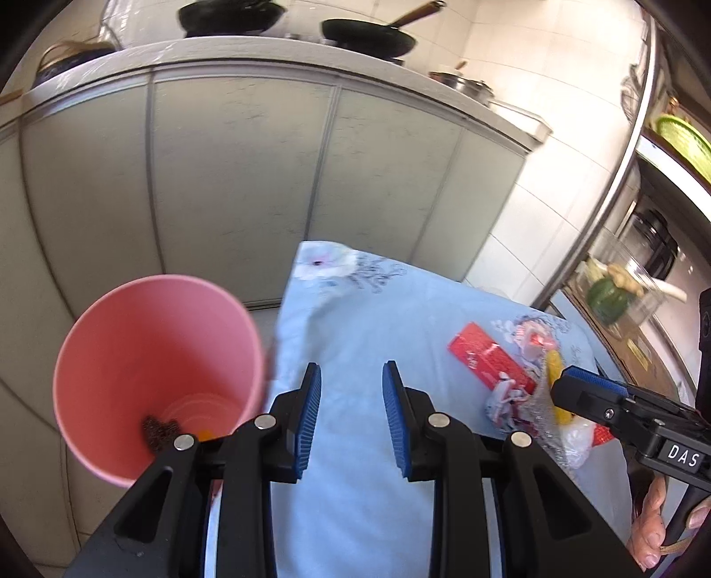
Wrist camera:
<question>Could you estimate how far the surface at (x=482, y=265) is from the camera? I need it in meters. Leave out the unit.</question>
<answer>1.082</answer>
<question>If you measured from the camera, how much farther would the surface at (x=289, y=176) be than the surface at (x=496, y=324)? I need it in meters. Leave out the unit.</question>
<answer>0.216</answer>
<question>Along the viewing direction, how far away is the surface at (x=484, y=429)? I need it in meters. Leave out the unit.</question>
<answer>0.229</answer>
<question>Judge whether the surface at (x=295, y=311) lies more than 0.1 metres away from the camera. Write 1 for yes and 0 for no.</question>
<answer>1</answer>
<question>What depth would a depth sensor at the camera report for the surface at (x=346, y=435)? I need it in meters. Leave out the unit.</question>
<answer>0.200</answer>
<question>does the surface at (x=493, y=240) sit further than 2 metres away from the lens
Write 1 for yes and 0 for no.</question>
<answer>0</answer>
